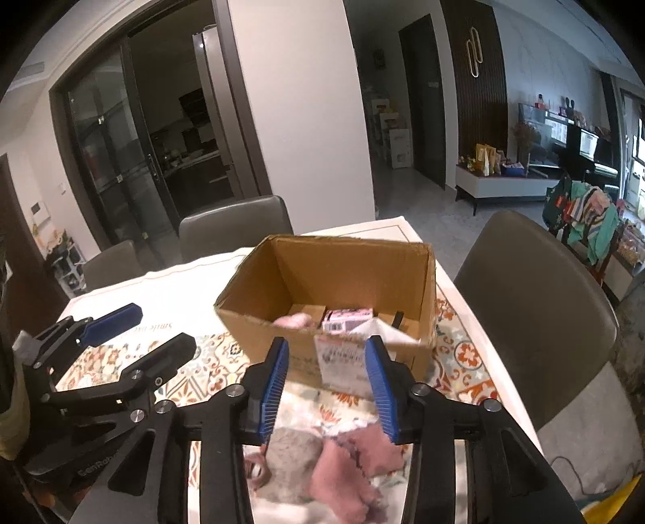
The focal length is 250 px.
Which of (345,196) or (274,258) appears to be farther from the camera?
(345,196)

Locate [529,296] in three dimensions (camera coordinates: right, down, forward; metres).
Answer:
(0.326, 0.029, 0.301)

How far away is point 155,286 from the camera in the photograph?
58.9 cm

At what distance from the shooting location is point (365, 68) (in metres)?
2.82

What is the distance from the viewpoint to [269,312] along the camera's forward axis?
36.8 centimetres

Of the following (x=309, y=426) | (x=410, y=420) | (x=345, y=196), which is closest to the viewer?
(x=410, y=420)

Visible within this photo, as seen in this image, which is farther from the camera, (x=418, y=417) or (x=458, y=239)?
(x=458, y=239)

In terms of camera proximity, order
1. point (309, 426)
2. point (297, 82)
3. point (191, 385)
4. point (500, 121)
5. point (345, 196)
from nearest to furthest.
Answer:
1. point (309, 426)
2. point (191, 385)
3. point (297, 82)
4. point (345, 196)
5. point (500, 121)

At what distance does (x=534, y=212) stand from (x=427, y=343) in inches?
106.68

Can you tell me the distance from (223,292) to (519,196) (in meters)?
2.64

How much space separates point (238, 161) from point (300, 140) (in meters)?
0.46

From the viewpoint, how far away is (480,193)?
1.78 m

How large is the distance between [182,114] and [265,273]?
3.58m

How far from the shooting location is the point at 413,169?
3127 mm

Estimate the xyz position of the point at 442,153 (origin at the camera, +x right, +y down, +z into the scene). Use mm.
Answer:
(1272, -1365, 2277)

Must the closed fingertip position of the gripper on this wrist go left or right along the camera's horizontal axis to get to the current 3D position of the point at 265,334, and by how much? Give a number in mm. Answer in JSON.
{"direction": "left", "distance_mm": 63}

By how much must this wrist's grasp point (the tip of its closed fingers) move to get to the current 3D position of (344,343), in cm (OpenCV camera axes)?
(1.4, 1.9, 7.5)

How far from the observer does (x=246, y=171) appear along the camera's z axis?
1368 millimetres

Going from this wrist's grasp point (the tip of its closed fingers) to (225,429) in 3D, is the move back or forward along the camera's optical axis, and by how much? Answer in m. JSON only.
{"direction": "back", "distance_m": 0.068}

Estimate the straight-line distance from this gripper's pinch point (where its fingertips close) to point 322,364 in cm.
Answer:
13.1

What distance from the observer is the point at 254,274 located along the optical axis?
1.073 feet

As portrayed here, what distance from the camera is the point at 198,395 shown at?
0.32m

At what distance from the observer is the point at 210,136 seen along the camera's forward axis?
284.9cm

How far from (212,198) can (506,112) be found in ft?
12.41

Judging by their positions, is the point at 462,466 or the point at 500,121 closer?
the point at 462,466

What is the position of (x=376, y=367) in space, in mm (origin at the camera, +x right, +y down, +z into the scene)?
(22, 39, 101)

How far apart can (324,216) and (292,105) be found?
2.260 ft
